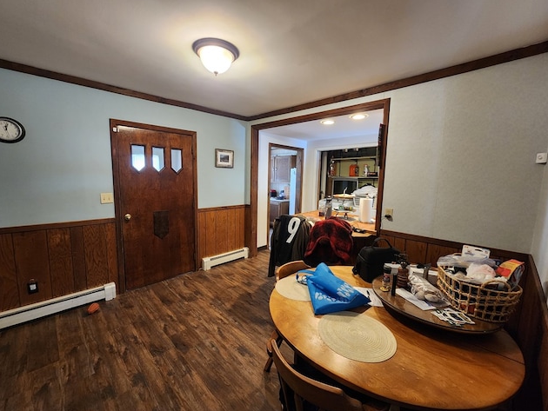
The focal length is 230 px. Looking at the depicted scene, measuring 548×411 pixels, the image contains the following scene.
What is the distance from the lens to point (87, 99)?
2410 mm

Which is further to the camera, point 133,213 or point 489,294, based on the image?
point 133,213

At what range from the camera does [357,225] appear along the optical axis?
2.76 metres

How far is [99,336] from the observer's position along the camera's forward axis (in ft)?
6.73

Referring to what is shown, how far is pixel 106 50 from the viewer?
1809mm

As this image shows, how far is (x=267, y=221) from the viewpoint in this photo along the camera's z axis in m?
4.57

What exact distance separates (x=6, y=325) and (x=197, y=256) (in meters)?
1.89

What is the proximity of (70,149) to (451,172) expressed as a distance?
359 cm

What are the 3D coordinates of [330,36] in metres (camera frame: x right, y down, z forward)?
(0.39, -1.14, 1.59)

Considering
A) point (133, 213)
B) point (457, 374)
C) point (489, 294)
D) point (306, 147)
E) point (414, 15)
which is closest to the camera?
point (457, 374)

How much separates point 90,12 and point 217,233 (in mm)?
2785

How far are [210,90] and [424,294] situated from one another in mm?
2710

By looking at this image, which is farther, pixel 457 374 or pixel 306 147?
pixel 306 147

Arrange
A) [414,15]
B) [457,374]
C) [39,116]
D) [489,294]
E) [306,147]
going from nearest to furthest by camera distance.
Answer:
[457,374] < [489,294] < [414,15] < [39,116] < [306,147]

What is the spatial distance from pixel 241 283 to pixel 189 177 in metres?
1.61

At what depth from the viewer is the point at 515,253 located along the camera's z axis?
1742 millimetres

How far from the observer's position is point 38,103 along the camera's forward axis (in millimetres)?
2165

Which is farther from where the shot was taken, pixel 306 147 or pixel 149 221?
pixel 306 147

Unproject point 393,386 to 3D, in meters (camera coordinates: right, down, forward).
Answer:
(0.40, 0.60, 0.78)

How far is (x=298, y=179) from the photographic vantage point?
5.46 meters

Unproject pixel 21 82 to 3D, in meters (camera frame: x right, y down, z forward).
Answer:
(-2.25, -1.10, 2.08)

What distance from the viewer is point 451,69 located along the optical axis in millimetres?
1936

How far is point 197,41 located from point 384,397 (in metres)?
2.19
